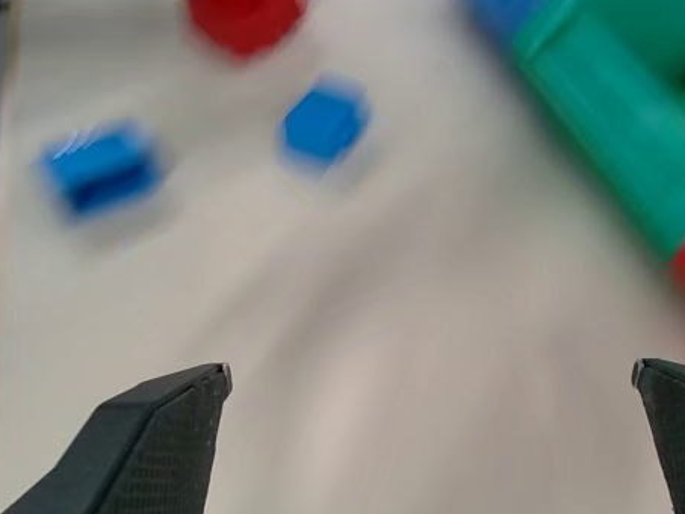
### width of the blue block at <102, 168>?
3.3 centimetres

### What's the camera's distance to the green bin at <605, 53>?
21.6 centimetres

### I want the one farther from the camera, the red block at <245, 12> or the blue block at <102, 168>.
the red block

### Report the point-to-point distance between the blue block at <102, 168> and the green bin at <605, 53>.
17.9 centimetres

